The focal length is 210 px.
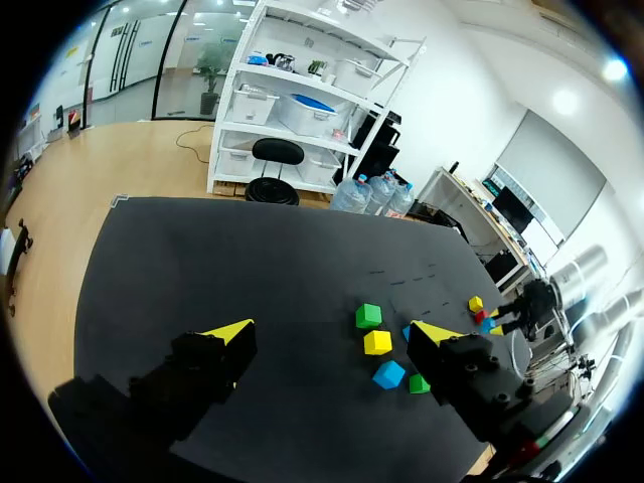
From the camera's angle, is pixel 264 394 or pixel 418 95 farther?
pixel 418 95

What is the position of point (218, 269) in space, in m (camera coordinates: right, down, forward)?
(-0.166, 0.034, 0.280)

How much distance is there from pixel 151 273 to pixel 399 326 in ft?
1.364

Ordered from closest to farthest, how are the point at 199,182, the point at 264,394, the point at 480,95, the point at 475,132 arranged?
the point at 264,394
the point at 199,182
the point at 480,95
the point at 475,132

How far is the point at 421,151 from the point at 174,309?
2715 millimetres

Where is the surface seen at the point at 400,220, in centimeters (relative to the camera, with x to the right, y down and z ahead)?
(21.5, -7.8, 63.3)

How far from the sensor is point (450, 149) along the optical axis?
2.272m

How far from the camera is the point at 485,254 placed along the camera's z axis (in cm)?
259.3

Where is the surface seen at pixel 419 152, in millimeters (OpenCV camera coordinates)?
(1064, -1139, 2248)

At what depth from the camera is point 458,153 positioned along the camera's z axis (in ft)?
7.672

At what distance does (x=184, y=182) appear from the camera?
4.442 ft

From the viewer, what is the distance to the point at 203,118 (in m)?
2.241

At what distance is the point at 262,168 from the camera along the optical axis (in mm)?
1560

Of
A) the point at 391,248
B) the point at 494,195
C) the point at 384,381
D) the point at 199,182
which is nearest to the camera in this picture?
the point at 384,381

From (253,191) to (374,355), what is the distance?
104.7 cm

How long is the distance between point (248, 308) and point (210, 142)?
2.388 m

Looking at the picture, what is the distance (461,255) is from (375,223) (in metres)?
0.407

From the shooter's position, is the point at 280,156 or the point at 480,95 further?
the point at 480,95

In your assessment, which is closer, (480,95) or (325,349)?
(325,349)

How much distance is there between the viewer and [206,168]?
1.571 m

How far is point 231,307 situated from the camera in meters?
0.253

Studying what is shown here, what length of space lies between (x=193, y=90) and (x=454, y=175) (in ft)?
12.604

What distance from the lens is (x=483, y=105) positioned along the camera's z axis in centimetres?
176.8
